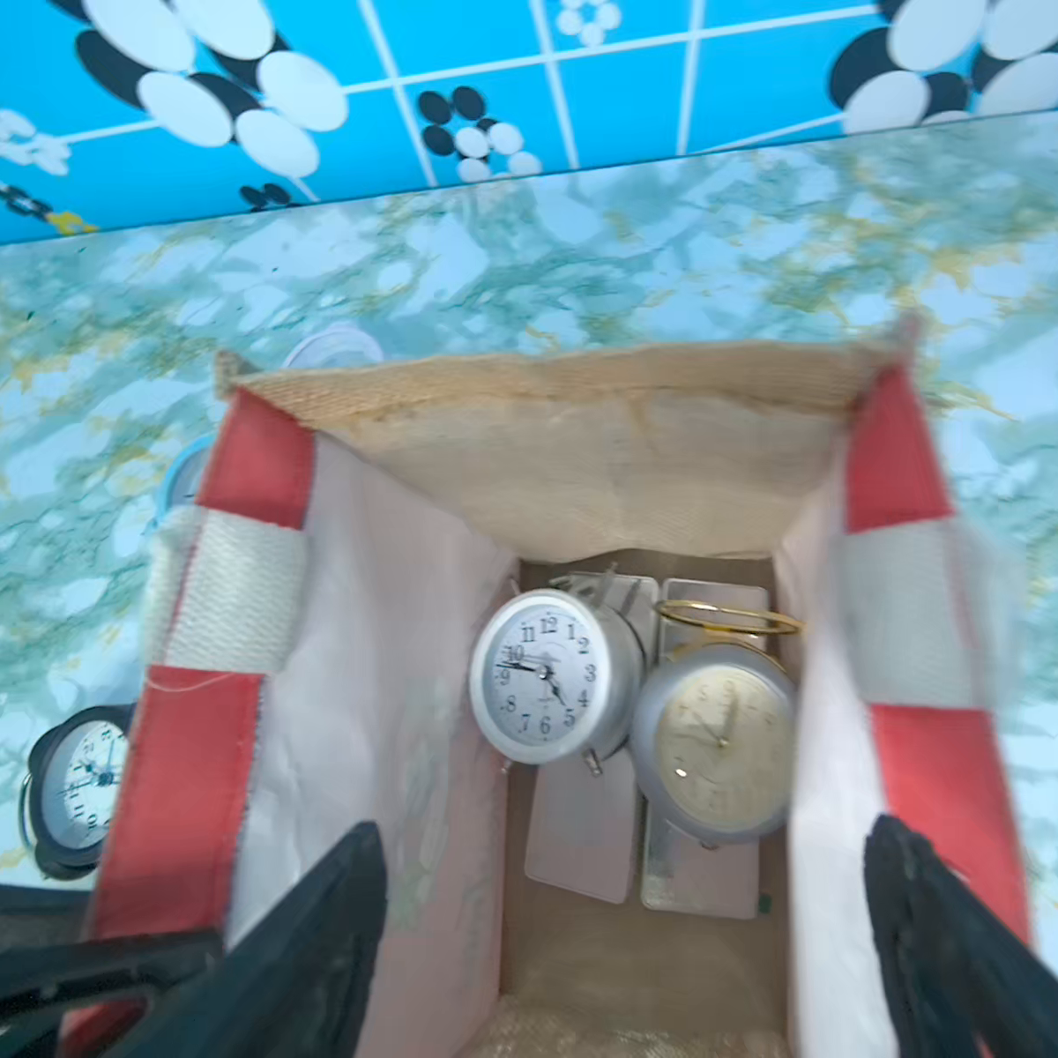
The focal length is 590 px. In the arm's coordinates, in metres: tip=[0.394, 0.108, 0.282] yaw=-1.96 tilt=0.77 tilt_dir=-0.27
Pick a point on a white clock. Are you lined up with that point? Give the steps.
White clock: at (560, 659)
Going straight down, the gripper lands at: (653, 765)
Offset right in the picture ≈ -0.049 m
Offset up in the picture ≈ 0.048 m
Picture right, in the arm's axes = (cos(yaw), sin(yaw)) = (cos(-1.96), sin(-1.96)) = (-0.379, -0.925)
Picture up, in the arm's axes = (-sin(yaw), cos(yaw)) = (0.925, -0.379)
Move = offset right × picture right + offset up × picture up = -0.049 × (-0.379, -0.925) + 0.048 × (0.925, -0.379) = (0.063, 0.027) m
Goal = tip + move = (0.394, 0.108) + (0.063, 0.027) = (0.457, 0.135) m
Length of the move = √(0.063² + 0.027²) = 0.069 m
Lined up (within 0.02 m)? 0.069 ≥ 0.02, so no
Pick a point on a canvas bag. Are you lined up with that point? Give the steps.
Canvas bag: at (489, 435)
Going straight down, the gripper lands at: (653, 765)
Offset right in the picture ≈ -0.048 m
Offset up in the picture ≈ 0.103 m
Picture right, in the arm's axes = (cos(yaw), sin(yaw)) = (cos(-1.96), sin(-1.96)) = (-0.379, -0.925)
Picture up, in the arm's axes = (-sin(yaw), cos(yaw)) = (0.925, -0.379)
Move = offset right × picture right + offset up × picture up = -0.048 × (-0.379, -0.925) + 0.103 × (0.925, -0.379) = (0.113, 0.005) m
Goal = tip + move = (0.394, 0.108) + (0.113, 0.005) = (0.507, 0.113) m
Length of the move = √(0.113² + 0.005²) = 0.113 m
Lined up (within 0.02 m)? 0.113 ≥ 0.02, so no
